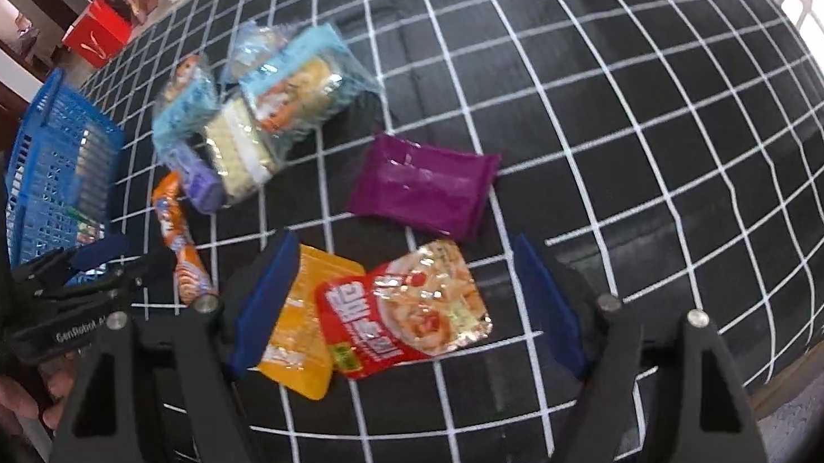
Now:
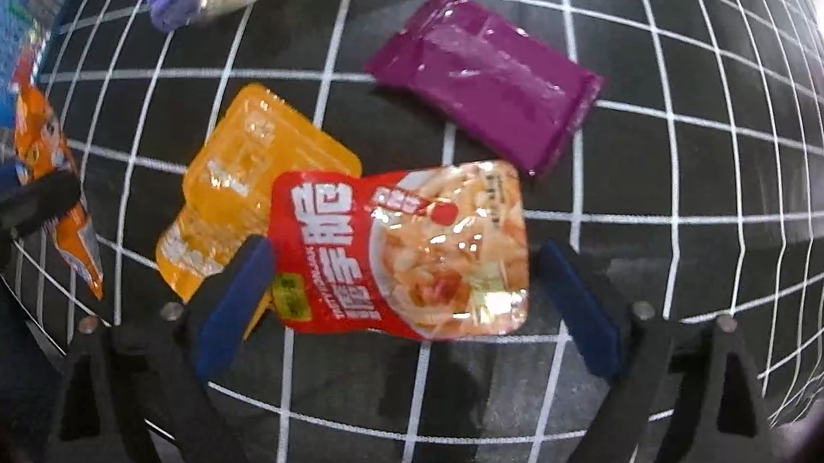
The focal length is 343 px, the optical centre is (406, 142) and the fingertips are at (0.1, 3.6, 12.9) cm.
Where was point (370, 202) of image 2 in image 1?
[373, 287]
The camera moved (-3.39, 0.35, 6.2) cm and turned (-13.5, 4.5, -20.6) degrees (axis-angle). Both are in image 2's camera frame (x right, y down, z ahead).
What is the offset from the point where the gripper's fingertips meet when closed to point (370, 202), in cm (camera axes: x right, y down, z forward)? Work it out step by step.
Match in image 1: (373, 287)
Lens distortion: too large to triangulate
Depth by eye ≈ 9.6 cm
Right of the camera = (x - centre x) * depth / focal length = (370 - 406) * 9.6 / 343 = -1.0 cm
Down from the camera = (y - centre y) * depth / focal length = (202 - 142) * 9.6 / 343 = 1.7 cm
From the fingertips = (right, down, depth) - fingertips = (-1.0, 1.7, 9.6) - (0.1, 3.6, 12.9) = (-1.1, -1.9, -3.3) cm
Would the fingertips close on that exact spot? no
